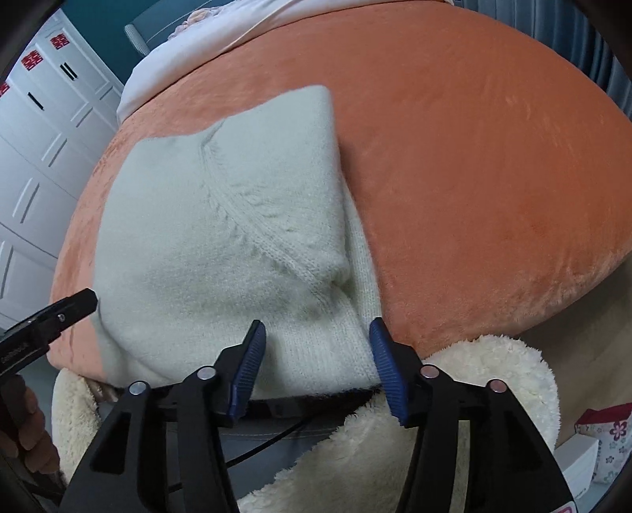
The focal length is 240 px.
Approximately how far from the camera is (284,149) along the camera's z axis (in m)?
0.143

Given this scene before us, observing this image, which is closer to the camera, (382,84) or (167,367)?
(167,367)

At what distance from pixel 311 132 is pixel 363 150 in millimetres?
69

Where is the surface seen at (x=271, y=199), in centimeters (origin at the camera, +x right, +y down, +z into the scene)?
(-2.5, -3.7, 13.2)

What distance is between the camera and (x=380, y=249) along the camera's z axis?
0.155 metres

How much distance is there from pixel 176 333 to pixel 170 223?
0.075 m

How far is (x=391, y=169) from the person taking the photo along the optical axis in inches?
6.98

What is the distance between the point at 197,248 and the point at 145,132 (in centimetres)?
62.2

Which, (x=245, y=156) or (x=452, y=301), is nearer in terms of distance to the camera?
(x=452, y=301)

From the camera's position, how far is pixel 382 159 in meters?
0.183

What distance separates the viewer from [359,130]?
0.670 feet

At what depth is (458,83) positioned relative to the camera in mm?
202

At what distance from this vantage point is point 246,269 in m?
0.126

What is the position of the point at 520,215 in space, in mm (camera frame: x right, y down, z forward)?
(152, -37, 131)

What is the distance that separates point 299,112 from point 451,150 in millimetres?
129

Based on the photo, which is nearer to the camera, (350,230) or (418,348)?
(418,348)

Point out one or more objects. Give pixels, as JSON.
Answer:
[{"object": "flowered box", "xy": [608, 438]}, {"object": "fluffy cream fabric", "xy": [512, 366]}]

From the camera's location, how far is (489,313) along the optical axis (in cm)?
11.8
